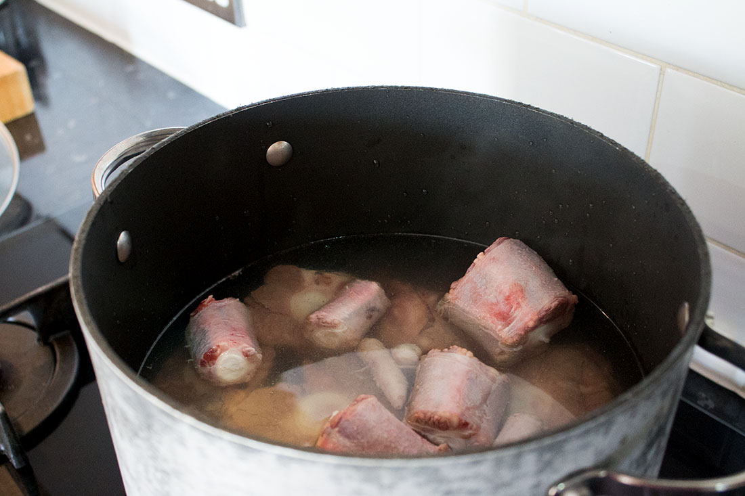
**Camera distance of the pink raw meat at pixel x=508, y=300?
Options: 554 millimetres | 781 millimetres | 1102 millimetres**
554 millimetres

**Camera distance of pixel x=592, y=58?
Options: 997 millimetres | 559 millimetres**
559 millimetres

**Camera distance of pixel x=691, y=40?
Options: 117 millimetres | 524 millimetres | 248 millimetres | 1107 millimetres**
524 millimetres

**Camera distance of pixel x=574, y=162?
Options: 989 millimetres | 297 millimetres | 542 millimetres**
542 millimetres

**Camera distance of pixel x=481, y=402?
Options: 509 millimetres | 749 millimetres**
509 millimetres

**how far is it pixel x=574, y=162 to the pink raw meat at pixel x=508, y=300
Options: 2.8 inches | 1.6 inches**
2.8 inches

